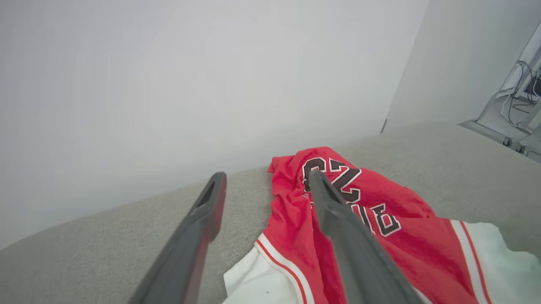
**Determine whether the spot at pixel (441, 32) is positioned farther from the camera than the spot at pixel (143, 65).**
yep

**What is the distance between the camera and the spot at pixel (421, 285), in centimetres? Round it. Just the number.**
21

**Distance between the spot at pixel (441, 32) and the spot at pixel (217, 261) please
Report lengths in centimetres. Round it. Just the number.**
95

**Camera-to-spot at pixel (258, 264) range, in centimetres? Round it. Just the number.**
23

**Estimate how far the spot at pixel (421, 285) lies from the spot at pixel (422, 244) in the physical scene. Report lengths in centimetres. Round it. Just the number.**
5

